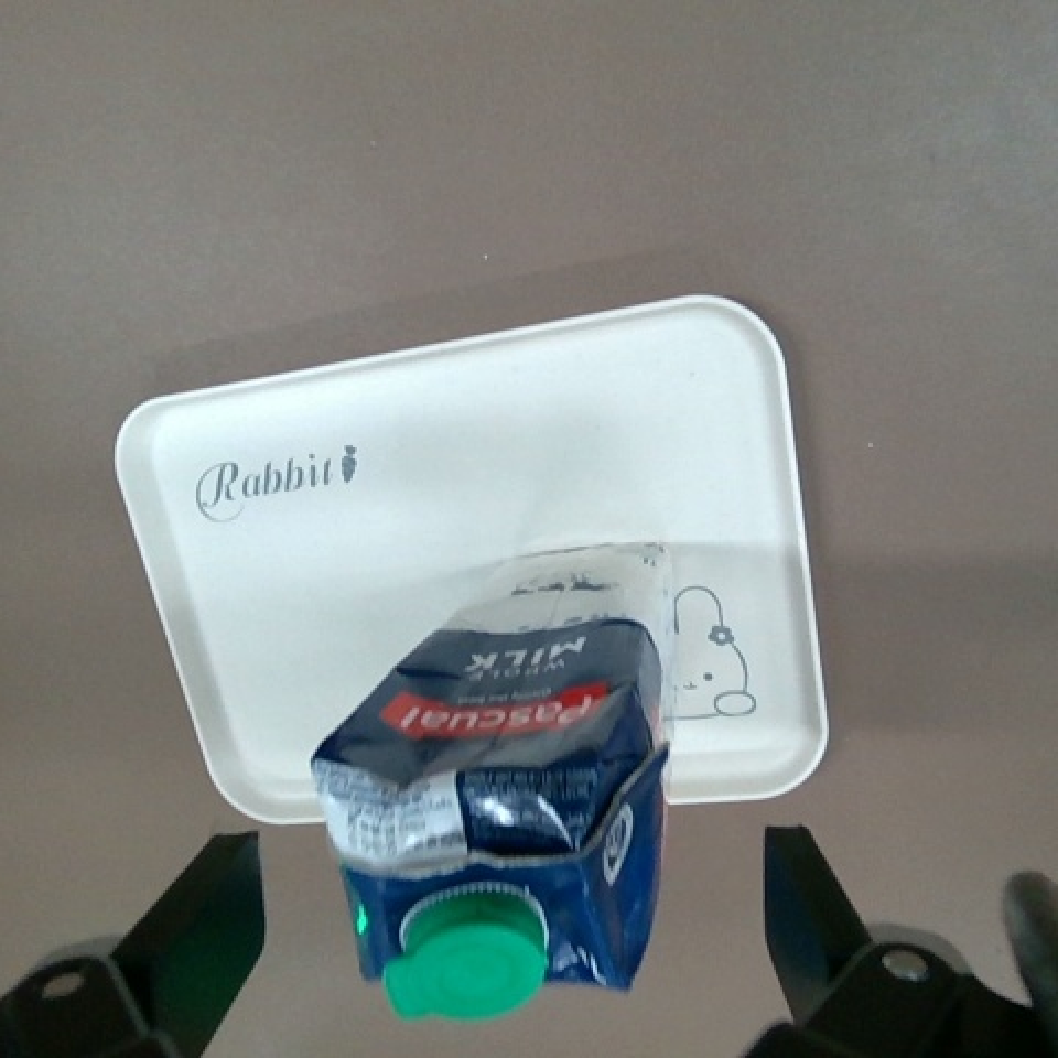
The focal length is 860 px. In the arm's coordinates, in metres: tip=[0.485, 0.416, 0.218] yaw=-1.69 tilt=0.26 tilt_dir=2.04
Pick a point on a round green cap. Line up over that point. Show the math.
Round green cap: pixel (472, 959)
Spot straight below the gripper: (526, 815)
Offset right in the picture ≈ -0.008 m
Offset up in the picture ≈ -0.024 m
Picture right, in the arm's axes = (cos(yaw), sin(yaw)) = (cos(-1.69), sin(-1.69)) = (-0.119, -0.993)
Picture up, in the arm's axes = (-sin(yaw), cos(yaw)) = (0.993, -0.119)
Move = offset right · picture right + offset up · picture up = -0.008 · (-0.119, -0.993) + (-0.024) · (0.993, -0.119) = (-0.023, 0.011) m
Target = tip + move = (0.485, 0.416) + (-0.023, 0.011) = (0.462, 0.427) m
Length of the move = √((-0.023)² + 0.011²) = 0.025 m
Lined up before moving (within 0.02 m)? 0.025 ≥ 0.02, so no
